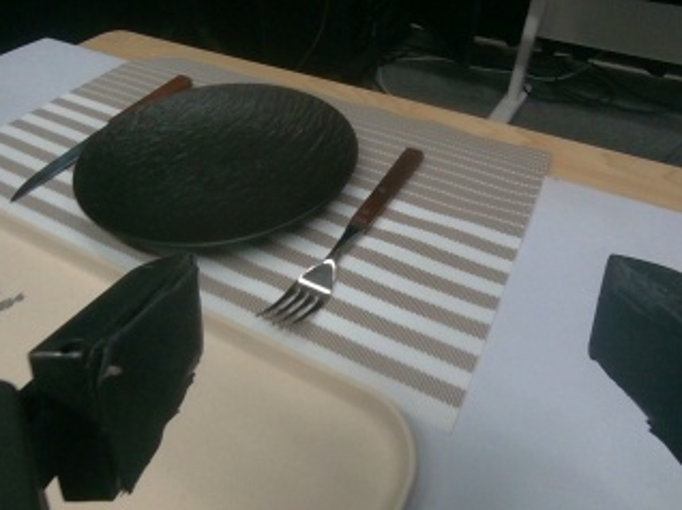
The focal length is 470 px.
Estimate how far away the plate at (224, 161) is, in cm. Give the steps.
True size ≈ 20.2 cm
Opposite edges: (76, 193), (354, 137)
Apparent size = sqrt((354 - 76)^2 + (193 - 137)^2) = 284 px
Depth = focal length * true size / apparent size = 470 * 20.2 / 284 = 33.4 cm
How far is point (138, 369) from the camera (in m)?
0.068
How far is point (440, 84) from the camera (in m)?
1.792
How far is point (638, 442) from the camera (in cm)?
22.2
